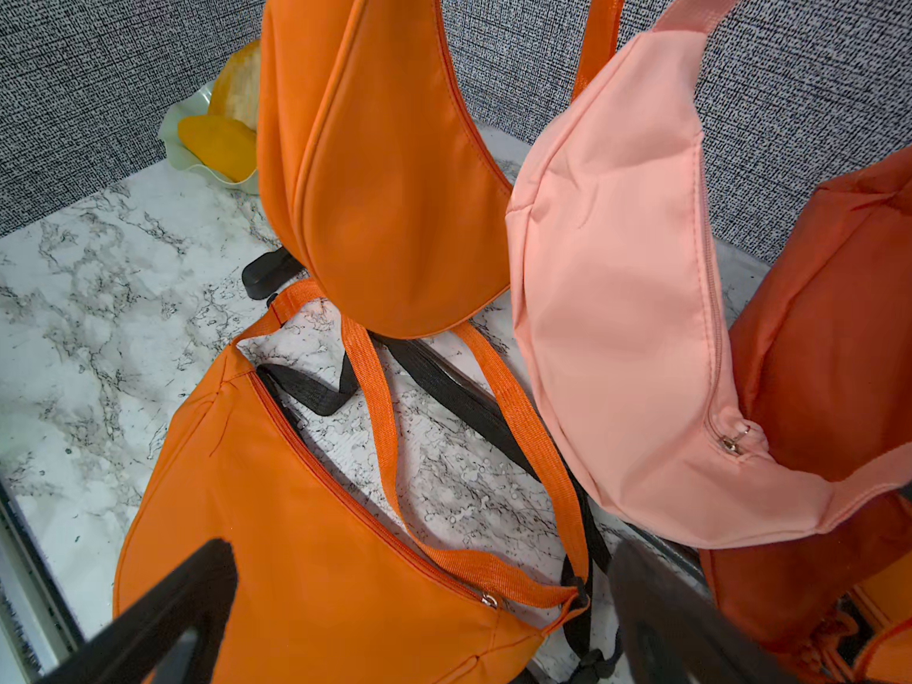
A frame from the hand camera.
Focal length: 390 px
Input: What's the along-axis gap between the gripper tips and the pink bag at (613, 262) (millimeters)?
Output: 148 mm.
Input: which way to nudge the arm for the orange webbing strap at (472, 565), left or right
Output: Right.
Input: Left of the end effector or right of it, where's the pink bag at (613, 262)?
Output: Right.
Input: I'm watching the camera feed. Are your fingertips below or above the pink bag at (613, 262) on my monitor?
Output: Below.
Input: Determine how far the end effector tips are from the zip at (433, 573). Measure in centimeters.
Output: 22.2 cm.
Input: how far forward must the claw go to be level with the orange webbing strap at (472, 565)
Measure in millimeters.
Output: 135 mm.
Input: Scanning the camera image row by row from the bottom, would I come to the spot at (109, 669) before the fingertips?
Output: Yes.
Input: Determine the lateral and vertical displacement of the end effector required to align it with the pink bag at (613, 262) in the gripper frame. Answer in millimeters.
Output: 101 mm right / 29 mm up.
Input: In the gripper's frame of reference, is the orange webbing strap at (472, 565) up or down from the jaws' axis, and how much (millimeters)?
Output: 188 mm down.
